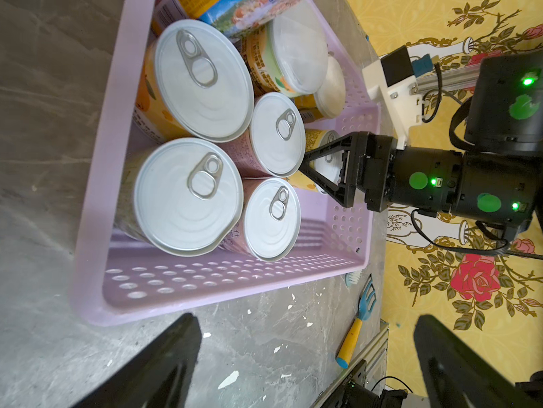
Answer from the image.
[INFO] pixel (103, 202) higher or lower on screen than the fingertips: higher
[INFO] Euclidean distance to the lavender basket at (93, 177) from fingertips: 10.9 centimeters
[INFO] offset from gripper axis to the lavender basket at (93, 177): left: 9.2 centimeters, up: 5.1 centimeters
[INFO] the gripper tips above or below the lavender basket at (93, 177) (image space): below
